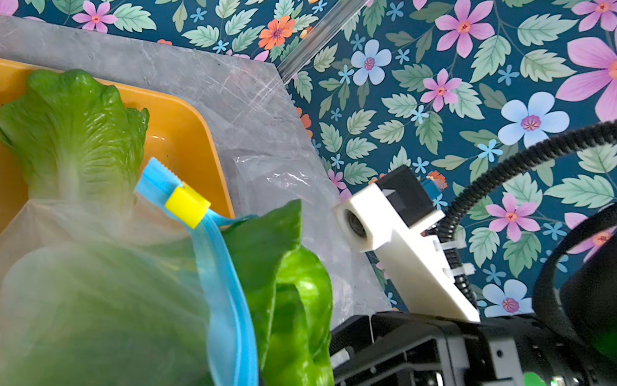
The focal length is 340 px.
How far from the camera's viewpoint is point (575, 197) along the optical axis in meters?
0.595

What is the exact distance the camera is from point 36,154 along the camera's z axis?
0.884ft

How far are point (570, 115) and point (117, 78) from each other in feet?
2.225

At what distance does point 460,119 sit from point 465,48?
0.113m

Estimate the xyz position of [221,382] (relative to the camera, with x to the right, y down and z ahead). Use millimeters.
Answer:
(-21, 42, 79)

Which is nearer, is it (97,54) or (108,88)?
(108,88)

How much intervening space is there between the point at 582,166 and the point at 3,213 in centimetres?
76.1

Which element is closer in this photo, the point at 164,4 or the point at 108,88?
the point at 108,88

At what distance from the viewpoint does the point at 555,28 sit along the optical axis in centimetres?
57.3

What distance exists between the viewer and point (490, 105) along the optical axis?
0.633 metres

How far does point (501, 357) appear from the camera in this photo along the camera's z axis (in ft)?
0.524

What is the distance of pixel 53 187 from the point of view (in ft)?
0.870

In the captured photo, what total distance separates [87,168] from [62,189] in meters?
0.029

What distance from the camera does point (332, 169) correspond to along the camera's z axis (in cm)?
83.0

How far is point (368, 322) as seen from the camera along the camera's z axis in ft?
0.635

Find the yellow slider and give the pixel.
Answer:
(186, 206)

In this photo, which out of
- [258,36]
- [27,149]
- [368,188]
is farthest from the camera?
[258,36]

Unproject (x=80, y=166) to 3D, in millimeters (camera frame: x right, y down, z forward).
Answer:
(-211, -23, 280)
